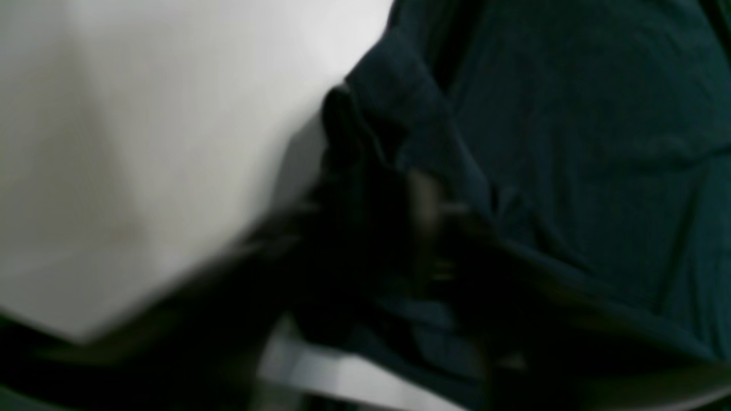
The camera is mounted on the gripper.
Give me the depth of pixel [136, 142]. 11.5 centimetres
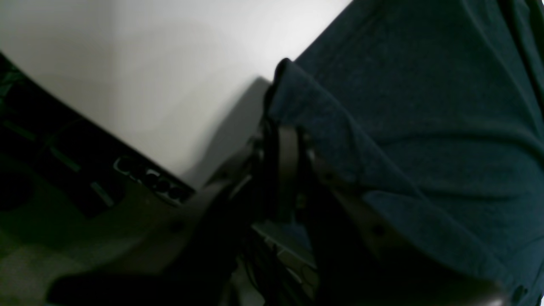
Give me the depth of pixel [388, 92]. 17.3 centimetres
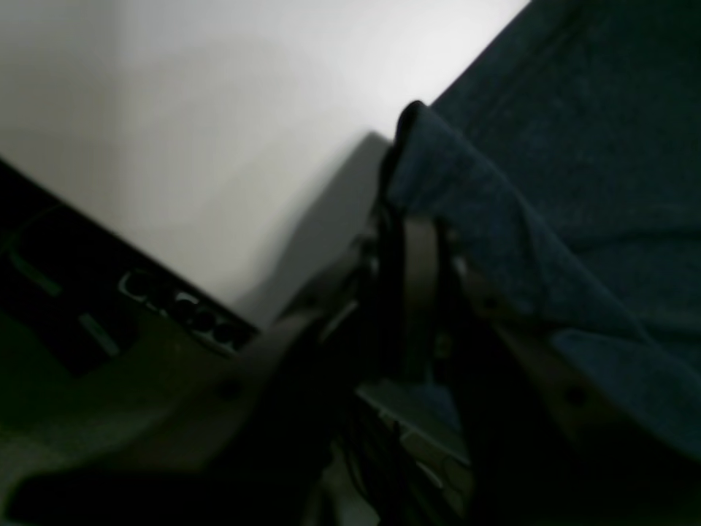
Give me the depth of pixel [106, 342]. 75.7 centimetres
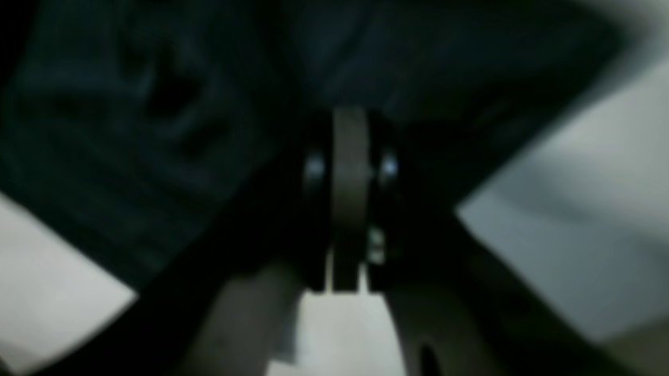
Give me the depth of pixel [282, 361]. 20.3 centimetres
